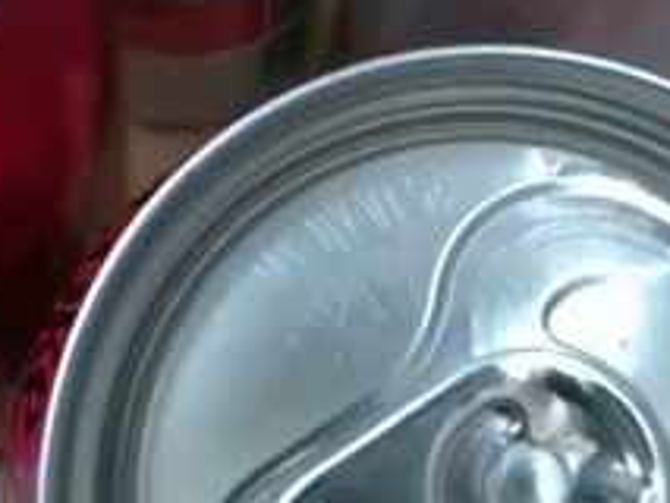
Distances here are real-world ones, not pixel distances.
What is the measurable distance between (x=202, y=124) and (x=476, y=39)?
79mm

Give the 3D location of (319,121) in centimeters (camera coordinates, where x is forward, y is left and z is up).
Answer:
(7.2, 0.1, 0.9)

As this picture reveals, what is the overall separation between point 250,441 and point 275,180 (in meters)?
0.018

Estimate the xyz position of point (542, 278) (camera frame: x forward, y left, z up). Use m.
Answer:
(0.068, -0.014, -0.002)

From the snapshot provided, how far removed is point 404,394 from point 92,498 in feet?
0.068

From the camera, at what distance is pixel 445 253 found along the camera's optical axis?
69 millimetres

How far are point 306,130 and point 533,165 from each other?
0.016 metres

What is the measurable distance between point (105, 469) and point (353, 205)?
0.024 meters

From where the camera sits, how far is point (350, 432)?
0.064m

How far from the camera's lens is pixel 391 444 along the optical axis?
64mm

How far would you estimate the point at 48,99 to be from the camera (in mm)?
82

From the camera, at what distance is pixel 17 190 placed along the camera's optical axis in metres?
0.081

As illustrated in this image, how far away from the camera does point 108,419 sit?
6.4 centimetres

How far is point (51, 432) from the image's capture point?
0.208ft

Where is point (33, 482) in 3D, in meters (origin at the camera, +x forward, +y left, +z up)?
(0.063, 0.019, -0.015)

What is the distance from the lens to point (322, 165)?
0.071 m

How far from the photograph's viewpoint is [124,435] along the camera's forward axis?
6.4 centimetres
